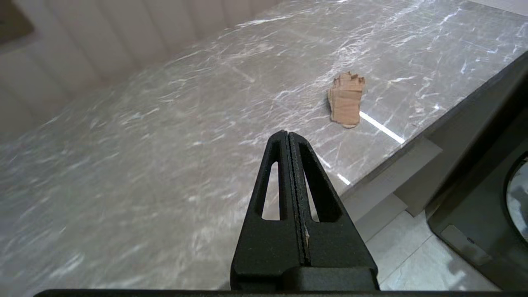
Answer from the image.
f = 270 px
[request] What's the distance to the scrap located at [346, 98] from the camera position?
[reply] approx. 41 centimeters
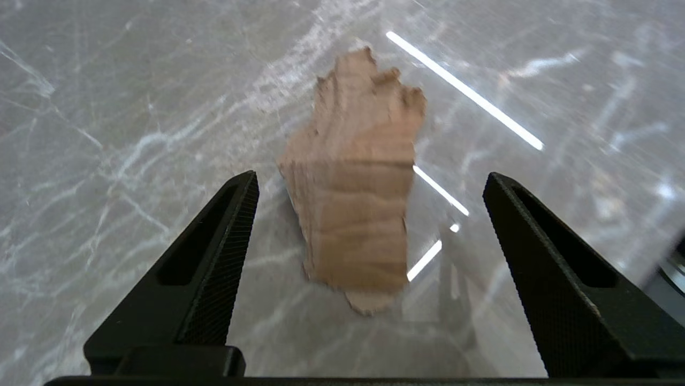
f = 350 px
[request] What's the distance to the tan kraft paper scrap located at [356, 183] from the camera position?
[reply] approx. 14 centimeters
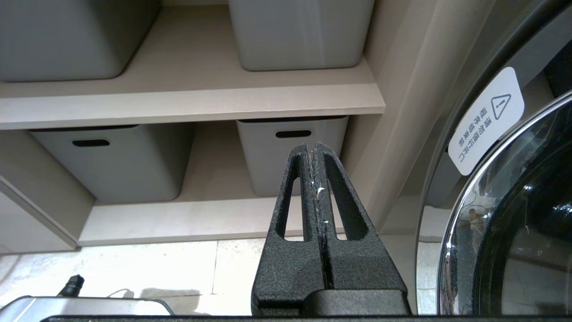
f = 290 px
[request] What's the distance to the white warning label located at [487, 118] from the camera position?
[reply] approx. 22 centimeters
